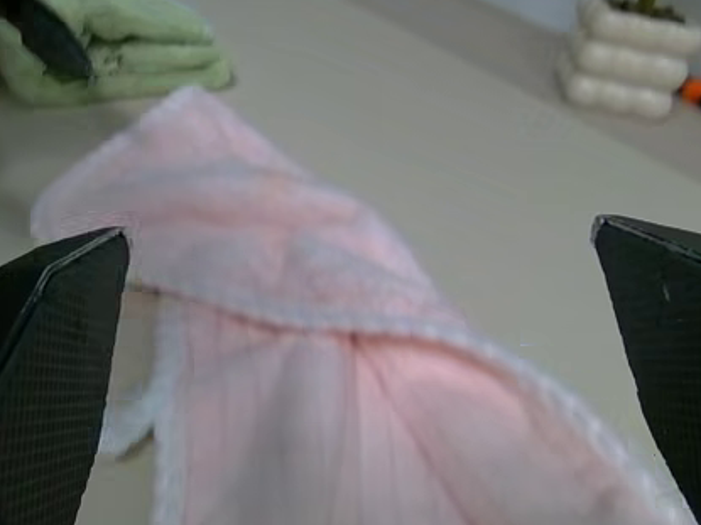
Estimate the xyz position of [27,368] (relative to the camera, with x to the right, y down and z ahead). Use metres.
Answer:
(-0.032, 0.011, 0.065)

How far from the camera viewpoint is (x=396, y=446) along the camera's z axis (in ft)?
0.76

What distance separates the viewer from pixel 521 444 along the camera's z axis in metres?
0.23

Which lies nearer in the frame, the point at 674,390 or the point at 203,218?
the point at 674,390

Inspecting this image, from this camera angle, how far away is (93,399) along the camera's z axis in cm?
8.4

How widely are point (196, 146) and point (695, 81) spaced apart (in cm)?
49.5

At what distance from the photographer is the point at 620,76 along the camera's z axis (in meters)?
0.55

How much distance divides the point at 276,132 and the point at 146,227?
14.4 centimetres

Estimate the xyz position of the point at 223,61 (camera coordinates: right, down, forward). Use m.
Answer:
(-0.089, -0.143, 0.458)

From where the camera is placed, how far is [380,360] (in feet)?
0.84

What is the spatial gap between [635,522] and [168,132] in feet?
0.89

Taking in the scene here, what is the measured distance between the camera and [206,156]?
0.35m

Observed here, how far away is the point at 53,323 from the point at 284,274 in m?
0.21

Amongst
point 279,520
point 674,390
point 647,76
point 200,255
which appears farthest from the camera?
point 647,76

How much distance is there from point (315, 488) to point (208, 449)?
0.121ft

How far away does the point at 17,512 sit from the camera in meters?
0.06

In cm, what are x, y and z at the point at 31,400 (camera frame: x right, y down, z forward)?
(-3.2, 1.4, 6.6)

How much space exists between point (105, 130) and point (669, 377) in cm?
36.6

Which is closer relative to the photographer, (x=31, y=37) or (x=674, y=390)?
(x=674, y=390)

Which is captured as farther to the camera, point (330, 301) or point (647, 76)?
point (647, 76)

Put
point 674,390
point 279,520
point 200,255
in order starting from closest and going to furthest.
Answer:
1. point 674,390
2. point 279,520
3. point 200,255

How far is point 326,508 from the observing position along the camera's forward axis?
208 millimetres

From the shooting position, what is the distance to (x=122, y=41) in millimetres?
420
